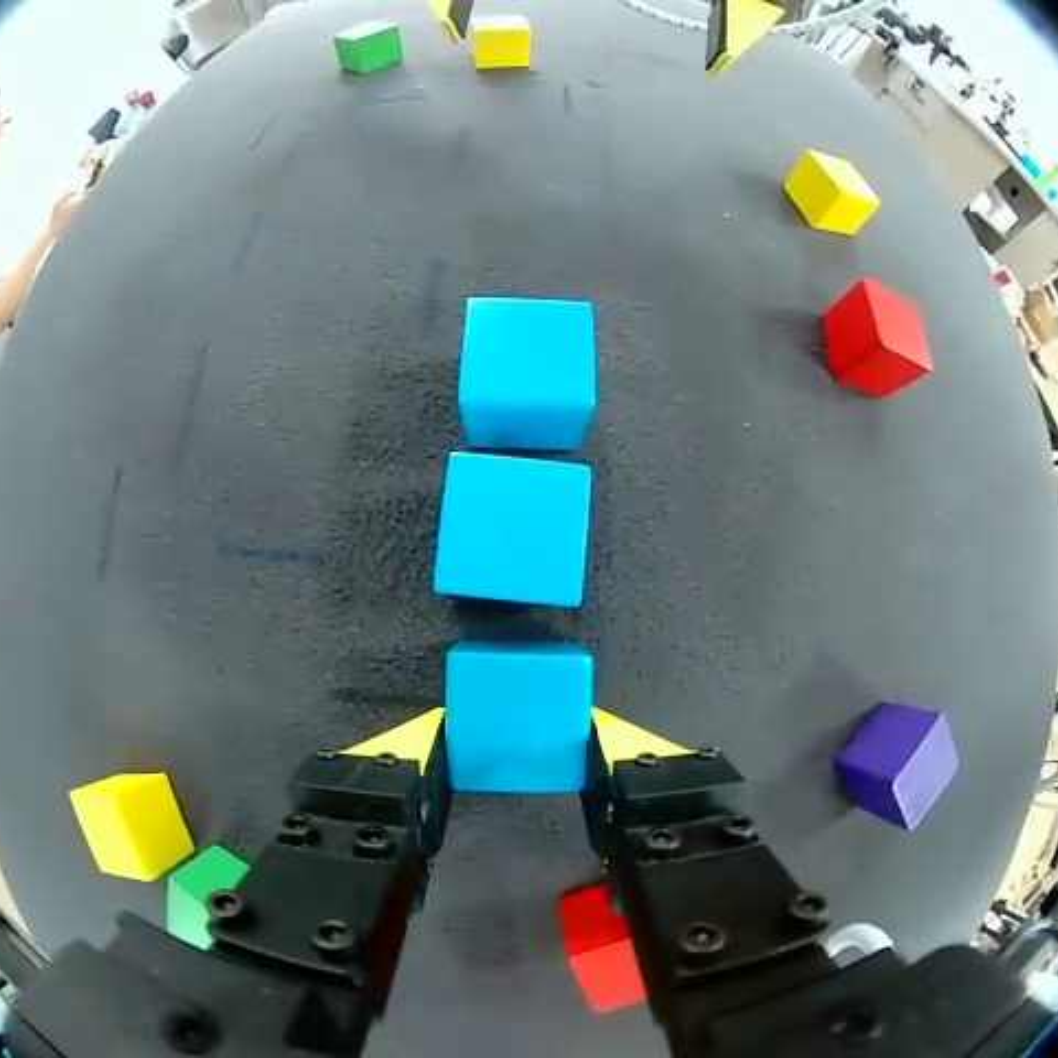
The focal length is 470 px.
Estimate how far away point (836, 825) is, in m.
0.11
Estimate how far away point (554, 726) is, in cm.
8.9
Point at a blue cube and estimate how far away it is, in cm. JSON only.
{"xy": [530, 351], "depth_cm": 10.0}
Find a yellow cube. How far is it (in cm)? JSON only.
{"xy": [849, 210], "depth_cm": 12.7}
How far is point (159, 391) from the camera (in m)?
0.13
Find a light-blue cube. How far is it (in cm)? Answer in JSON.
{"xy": [516, 695], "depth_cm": 9.0}
